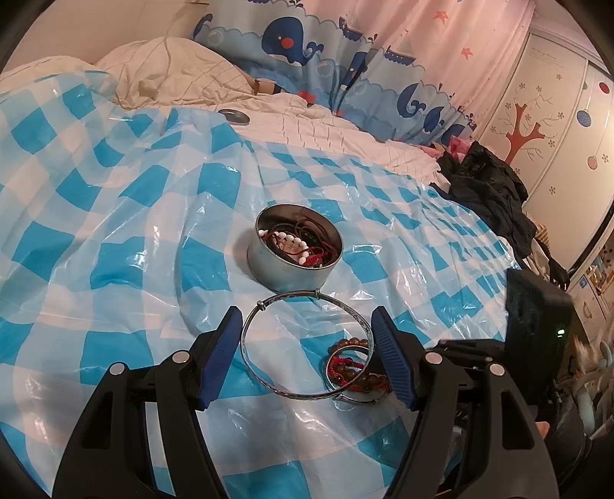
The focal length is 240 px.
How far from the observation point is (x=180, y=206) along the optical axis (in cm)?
22.2

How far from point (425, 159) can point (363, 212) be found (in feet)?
2.840

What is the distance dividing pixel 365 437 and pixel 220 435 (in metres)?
0.112

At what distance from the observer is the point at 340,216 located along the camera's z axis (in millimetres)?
378

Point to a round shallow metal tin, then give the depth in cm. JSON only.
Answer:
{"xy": [295, 253], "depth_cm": 27.5}

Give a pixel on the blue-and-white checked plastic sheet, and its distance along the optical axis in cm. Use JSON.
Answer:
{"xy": [114, 230], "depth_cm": 18.0}

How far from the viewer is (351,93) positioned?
926mm

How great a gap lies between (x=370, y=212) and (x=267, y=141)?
0.323m

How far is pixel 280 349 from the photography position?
188mm

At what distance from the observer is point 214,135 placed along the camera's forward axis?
31.7 centimetres

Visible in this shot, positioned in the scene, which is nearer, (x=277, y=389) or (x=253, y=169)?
(x=277, y=389)

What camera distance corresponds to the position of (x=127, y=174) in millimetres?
237

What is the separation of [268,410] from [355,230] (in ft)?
0.914

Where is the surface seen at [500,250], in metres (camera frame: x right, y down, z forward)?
(0.727, 0.002, 0.659)

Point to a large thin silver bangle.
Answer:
[307, 345]

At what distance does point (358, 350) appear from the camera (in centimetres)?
21.7

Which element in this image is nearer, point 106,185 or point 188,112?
point 106,185

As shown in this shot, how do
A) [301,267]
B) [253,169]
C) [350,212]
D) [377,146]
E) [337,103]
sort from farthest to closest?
1. [337,103]
2. [377,146]
3. [350,212]
4. [253,169]
5. [301,267]

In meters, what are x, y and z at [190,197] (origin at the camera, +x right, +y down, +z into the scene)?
(-0.124, -0.058, 0.232)

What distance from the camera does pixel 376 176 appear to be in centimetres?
60.2

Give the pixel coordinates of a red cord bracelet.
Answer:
(345, 364)
